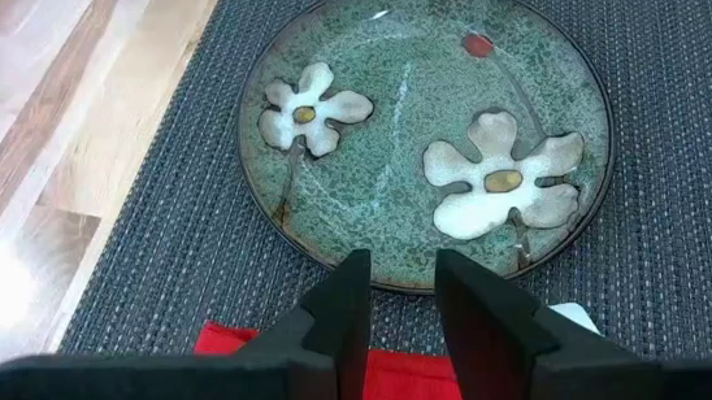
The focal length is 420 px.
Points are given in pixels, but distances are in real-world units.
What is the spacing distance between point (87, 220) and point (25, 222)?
0.04 m

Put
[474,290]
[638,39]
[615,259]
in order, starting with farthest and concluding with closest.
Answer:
[638,39], [615,259], [474,290]

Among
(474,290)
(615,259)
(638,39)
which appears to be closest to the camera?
(474,290)

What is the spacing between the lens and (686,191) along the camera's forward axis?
0.739 ft

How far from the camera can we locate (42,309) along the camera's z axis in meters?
0.22

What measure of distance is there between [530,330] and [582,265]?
17.5 centimetres

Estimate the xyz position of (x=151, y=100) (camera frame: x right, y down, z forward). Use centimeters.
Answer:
(-13.2, -6.4, 27.2)

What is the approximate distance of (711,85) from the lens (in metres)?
0.25

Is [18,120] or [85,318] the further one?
[18,120]

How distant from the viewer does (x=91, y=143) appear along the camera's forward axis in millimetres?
261

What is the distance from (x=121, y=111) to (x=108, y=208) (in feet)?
0.22

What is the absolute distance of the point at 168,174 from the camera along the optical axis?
24.8 centimetres

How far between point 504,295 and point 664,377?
4.2cm

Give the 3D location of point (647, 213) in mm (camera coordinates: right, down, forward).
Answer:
(158, 7, 222)

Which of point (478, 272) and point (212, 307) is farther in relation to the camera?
point (212, 307)

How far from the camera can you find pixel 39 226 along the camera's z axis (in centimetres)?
24.1

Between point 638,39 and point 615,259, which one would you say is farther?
point 638,39

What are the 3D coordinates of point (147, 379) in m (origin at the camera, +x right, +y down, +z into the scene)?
(-0.017, 0.015, 0.036)

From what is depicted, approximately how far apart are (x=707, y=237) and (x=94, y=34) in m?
0.40

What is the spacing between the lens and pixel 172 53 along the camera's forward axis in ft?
0.94

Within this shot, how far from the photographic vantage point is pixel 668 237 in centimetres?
21.6

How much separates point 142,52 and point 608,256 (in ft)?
1.04

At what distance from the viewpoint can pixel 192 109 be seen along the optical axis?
0.27 metres
